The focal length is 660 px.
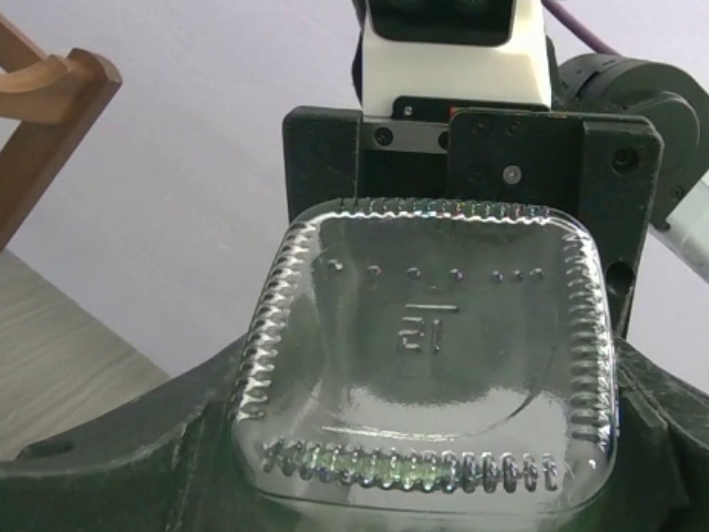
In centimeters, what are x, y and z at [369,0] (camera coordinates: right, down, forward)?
(0.5, -7.2, 17.9)

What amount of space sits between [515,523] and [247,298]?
0.645m

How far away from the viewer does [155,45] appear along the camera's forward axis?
0.684 meters

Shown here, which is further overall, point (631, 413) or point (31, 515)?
point (631, 413)

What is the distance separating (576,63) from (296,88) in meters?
0.422

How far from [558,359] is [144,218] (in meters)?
0.667

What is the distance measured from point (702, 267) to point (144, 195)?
55.9 cm

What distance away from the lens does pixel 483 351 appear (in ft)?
0.326

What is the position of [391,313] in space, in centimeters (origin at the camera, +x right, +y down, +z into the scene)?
(0.6, 0.7, 10.6)

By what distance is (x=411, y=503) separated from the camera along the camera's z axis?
0.270 ft

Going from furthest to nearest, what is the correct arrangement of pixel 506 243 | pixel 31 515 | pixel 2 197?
pixel 2 197, pixel 506 243, pixel 31 515

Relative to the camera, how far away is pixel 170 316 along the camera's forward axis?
28.59 inches

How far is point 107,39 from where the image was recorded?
2.261 feet

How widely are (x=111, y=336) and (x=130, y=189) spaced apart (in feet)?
0.492

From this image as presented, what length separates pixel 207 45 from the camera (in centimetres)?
67.8

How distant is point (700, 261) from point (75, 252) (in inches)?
24.38

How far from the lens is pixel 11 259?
0.697 meters

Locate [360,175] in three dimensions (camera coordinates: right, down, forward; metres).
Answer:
(0.002, -0.026, 0.189)

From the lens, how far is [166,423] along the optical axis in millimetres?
88

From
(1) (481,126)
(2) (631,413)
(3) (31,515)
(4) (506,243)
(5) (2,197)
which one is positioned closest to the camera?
(3) (31,515)

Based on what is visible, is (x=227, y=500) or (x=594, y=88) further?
(x=594, y=88)

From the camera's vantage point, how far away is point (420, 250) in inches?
4.27
